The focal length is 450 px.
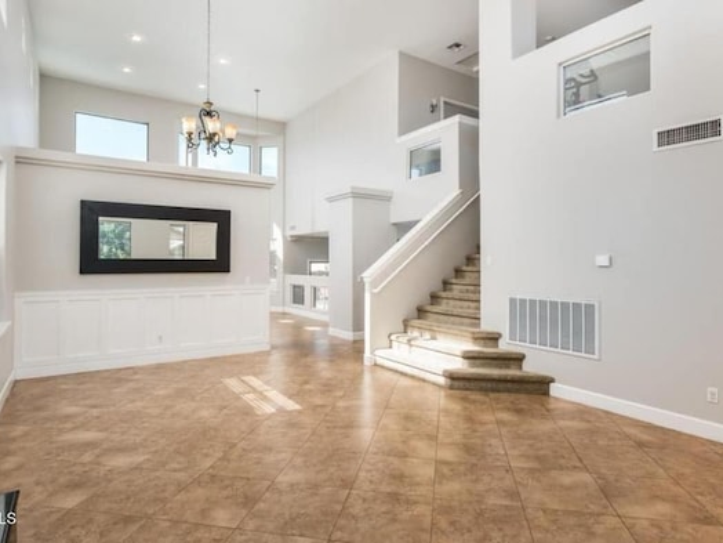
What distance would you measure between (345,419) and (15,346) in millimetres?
4173

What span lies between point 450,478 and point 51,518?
236 centimetres

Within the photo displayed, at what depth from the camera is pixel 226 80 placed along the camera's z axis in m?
10.0

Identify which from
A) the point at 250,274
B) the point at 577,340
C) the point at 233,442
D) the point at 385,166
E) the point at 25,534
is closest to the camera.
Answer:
the point at 25,534

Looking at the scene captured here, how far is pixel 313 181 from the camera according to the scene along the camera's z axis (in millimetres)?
11696

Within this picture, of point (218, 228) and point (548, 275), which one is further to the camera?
point (218, 228)

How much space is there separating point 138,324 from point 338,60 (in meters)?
6.45

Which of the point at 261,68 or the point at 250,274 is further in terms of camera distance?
the point at 261,68

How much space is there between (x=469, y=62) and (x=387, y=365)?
683 cm

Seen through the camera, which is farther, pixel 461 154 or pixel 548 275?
pixel 461 154

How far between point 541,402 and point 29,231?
6223mm

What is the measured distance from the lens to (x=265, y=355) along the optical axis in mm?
6767

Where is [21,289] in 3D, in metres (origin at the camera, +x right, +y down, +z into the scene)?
(-4.07, 0.21, 5.39)

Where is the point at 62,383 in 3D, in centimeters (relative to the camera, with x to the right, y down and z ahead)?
(-348, 130, 524)

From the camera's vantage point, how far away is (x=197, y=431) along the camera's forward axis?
3792mm

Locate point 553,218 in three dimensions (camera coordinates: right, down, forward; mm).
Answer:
(2098, -571, 4865)

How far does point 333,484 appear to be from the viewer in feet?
9.51

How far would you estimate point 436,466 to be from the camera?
3161 mm

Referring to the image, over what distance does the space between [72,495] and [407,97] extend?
8.39 meters

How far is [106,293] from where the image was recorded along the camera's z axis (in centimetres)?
592

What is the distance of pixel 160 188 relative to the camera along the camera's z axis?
630 centimetres

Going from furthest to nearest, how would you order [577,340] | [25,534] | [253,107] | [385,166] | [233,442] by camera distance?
[253,107] → [385,166] → [577,340] → [233,442] → [25,534]

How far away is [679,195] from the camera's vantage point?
3.84m
